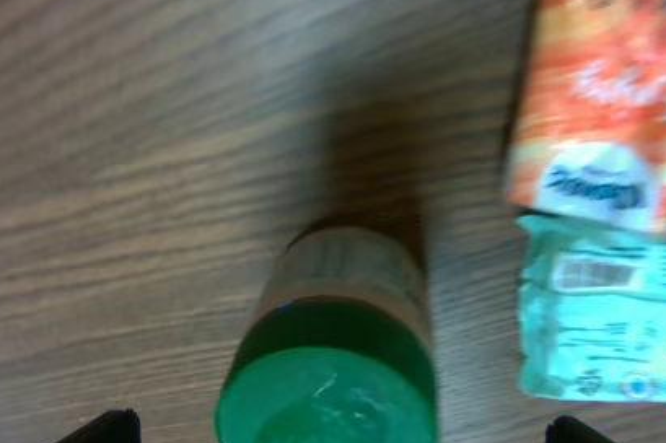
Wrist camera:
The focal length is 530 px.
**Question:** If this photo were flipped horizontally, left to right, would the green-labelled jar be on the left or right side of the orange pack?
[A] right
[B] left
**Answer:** A

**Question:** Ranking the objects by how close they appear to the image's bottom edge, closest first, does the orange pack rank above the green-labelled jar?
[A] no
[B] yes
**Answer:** A

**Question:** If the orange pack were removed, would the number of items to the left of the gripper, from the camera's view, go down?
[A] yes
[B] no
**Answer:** B

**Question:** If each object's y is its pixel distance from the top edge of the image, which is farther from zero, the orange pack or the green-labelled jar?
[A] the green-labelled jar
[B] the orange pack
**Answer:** A

